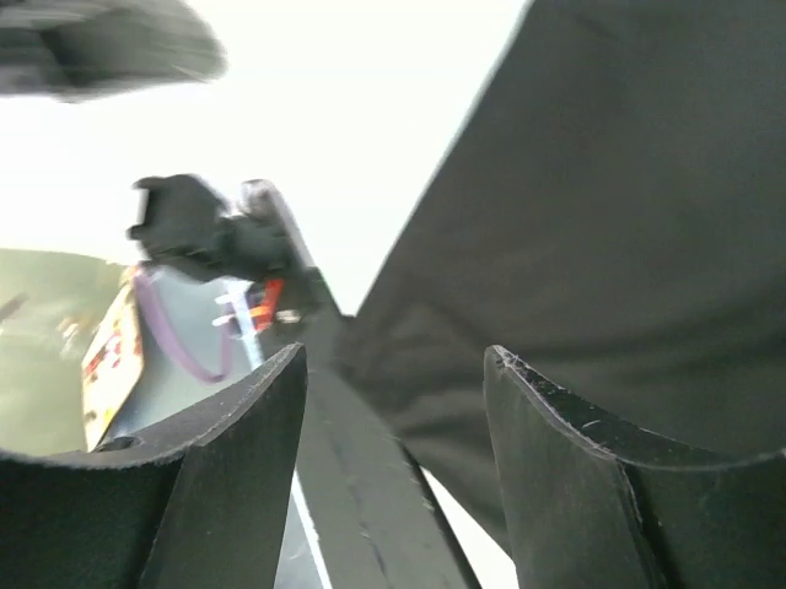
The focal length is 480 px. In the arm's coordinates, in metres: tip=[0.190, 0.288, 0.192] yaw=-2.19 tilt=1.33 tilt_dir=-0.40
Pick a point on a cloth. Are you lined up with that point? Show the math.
Cloth: pixel (614, 221)
Spot straight below the gripper: (601, 407)
Error right in the image ≈ 0.026 m
Error up in the image ≈ 0.108 m
Image right, in the arm's axes = (cos(yaw), sin(yaw)) = (cos(-2.19), sin(-2.19)) = (-0.580, -0.814)
Image up, in the arm's axes = (-sin(yaw), cos(yaw)) = (0.814, -0.580)
Move = error right × image right + error up × image up = 0.026 × (-0.580, -0.814) + 0.108 × (0.814, -0.580) = (0.073, -0.084) m
Goal = tip + move = (0.190, 0.288) + (0.073, -0.084) = (0.263, 0.204) m
Length of the move = √(0.073² + (-0.084)²) = 0.111 m
Lined up (within 0.02 m)? 0.111 ≥ 0.02, so no
